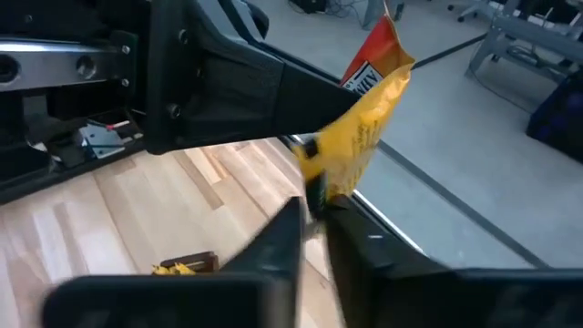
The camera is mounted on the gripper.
<question>Along the viewing direction, how far away is the point at (x=433, y=28) in cm?</question>
<answer>354.2</answer>
<question>Estimate the distance that separates the point at (x=35, y=272) and the point at (x=433, y=28). (in cm)</question>
<answer>415.1</answer>
<question>Could you figure out which of the point at (x=286, y=104) and the point at (x=178, y=202) is farther away?</question>
<answer>point at (x=178, y=202)</answer>
<question>depth of the point at (x=86, y=157)
(in cm)</question>
<answer>54.0</answer>
<question>Is it the point at (x=112, y=203) or the point at (x=35, y=272) that's closer to the camera?</question>
<answer>point at (x=35, y=272)</answer>
<question>the depth at the point at (x=301, y=41) in cm?</question>
<answer>293.7</answer>
